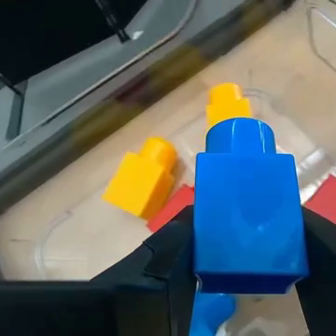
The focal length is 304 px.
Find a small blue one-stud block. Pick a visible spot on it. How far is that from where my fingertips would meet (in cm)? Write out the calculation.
Where the fingertips would meet: at (239, 224), depth ≈ 11.0 cm
Small blue one-stud block: at (246, 210), depth ≈ 8.8 cm
Ahead = object depth − fingertip depth = 8.8 − 11.0 = -2.2 cm
Right of the fingertips ≈ 0.0 cm
Down from the fingertips ≈ -0.8 cm
Total distance = √(ahead² + right² + down²) = √((-2.2)² + 0.0² + (-0.8)²) = 2.3 cm
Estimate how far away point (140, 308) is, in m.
0.049
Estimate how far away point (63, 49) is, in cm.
130.0
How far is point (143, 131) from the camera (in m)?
0.258
